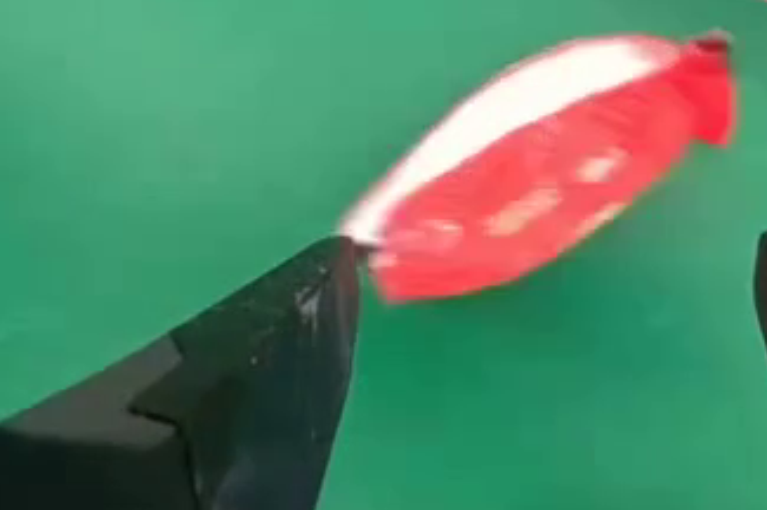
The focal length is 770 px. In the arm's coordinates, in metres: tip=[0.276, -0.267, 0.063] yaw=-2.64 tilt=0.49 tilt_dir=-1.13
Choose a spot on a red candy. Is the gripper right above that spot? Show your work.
Red candy: pixel (567, 133)
Spot straight below the gripper: (523, 268)
Gap right in the image ≈ 0.010 m
Gap up in the image ≈ 0.028 m
Image right, in the arm's axes = (cos(yaw), sin(yaw)) = (cos(-2.64), sin(-2.64)) = (-0.877, -0.481)
Image up, in the arm's axes = (-sin(yaw), cos(yaw)) = (0.481, -0.877)
Move = gap right × image right + gap up × image up = 0.010 × (-0.877, -0.481) + 0.028 × (0.481, -0.877) = (0.005, -0.029) m
Target = tip + move = (0.276, -0.267) + (0.005, -0.029) = (0.281, -0.296) m
Length of the move = √(0.005² + (-0.029)²) = 0.029 m
Lined up (within 0.02 m)? 0.029 ≥ 0.02, so no
